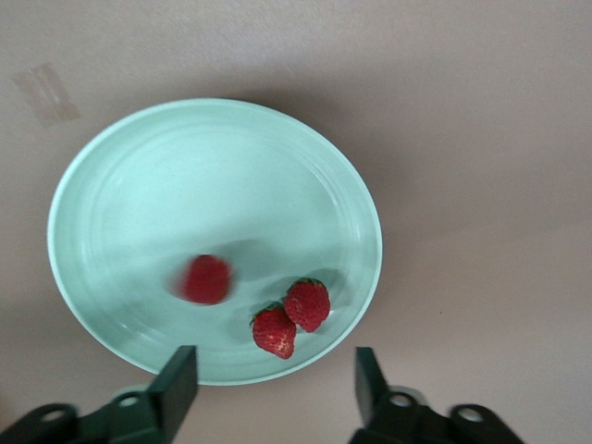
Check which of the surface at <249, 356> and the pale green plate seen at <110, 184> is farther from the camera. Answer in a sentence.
In this photo, of the surface at <249, 356> and the pale green plate seen at <110, 184>, the more distant one is the surface at <249, 356>.

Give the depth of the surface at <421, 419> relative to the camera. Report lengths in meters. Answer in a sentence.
The surface at <421, 419> lies at roughly 0.105 meters from the camera.

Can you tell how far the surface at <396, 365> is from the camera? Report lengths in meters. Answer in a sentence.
The camera sees the surface at <396, 365> at a depth of 0.304 meters.

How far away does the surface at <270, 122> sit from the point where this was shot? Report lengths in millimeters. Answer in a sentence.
From the lens, the surface at <270, 122> is about 190 millimeters away.

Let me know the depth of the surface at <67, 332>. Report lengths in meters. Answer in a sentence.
The surface at <67, 332> lies at roughly 0.258 meters from the camera.

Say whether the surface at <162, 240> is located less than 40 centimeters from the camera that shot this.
Yes.

